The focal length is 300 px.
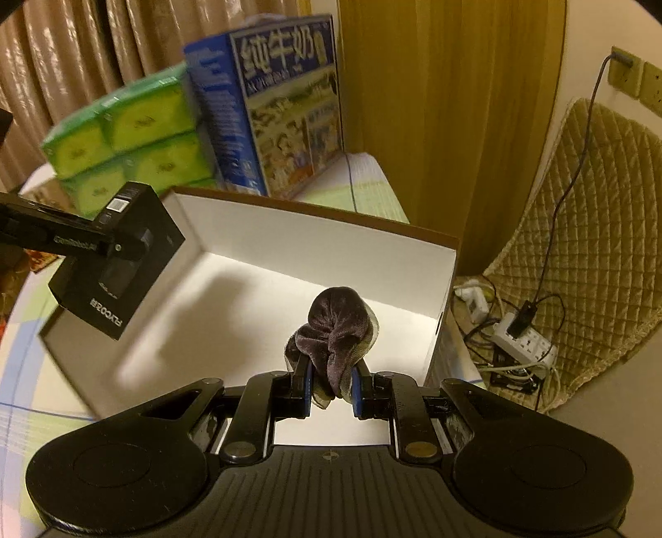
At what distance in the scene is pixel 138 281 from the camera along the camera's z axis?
0.234 m

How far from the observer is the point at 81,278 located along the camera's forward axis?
173mm

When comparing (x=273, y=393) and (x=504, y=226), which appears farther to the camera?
(x=504, y=226)

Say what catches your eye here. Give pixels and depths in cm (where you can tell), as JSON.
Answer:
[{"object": "bunched dark velvet cloth", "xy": [337, 331]}, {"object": "quilted cushion", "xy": [587, 231], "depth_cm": 44.9}, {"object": "power strip", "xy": [526, 339], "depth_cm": 53.9}]

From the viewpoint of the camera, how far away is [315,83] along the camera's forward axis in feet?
1.316

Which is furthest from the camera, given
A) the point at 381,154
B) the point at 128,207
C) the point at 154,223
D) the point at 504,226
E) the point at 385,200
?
the point at 504,226

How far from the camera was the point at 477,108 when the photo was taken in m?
0.502

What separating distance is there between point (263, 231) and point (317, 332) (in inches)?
8.88

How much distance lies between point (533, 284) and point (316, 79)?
65.5cm

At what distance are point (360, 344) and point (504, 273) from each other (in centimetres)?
78.2

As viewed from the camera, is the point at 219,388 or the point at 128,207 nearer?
the point at 219,388

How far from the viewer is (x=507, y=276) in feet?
2.405

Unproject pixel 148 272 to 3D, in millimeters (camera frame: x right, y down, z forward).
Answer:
(-164, -13, 245)

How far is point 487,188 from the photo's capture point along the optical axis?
2.191 ft

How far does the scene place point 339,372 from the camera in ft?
0.360

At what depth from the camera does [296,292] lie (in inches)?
14.02

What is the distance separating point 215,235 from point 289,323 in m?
0.151

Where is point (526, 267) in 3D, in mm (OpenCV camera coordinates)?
(489, -45, 661)
